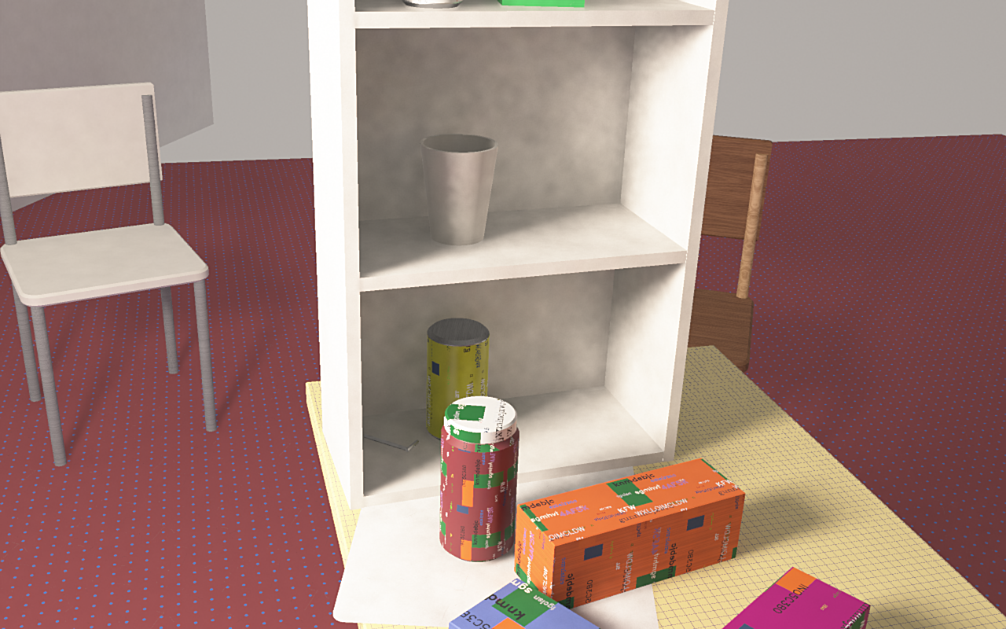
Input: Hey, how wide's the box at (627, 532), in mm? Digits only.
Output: 96
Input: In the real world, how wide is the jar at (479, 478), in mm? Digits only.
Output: 68
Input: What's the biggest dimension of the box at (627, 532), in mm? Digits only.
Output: 214
